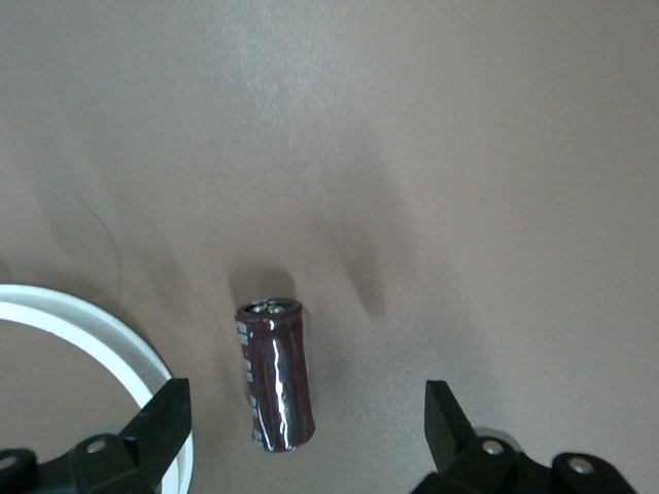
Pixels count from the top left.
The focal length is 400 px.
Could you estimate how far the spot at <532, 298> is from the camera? 20 centimetres.
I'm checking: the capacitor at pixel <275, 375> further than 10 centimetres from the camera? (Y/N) Y.
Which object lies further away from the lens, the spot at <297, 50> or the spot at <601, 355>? The spot at <601, 355>.
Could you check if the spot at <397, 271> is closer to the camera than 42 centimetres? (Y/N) Y.
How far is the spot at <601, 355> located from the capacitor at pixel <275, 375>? 16 centimetres.
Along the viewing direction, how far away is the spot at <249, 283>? 19 centimetres.
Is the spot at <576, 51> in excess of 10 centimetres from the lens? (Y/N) Y.
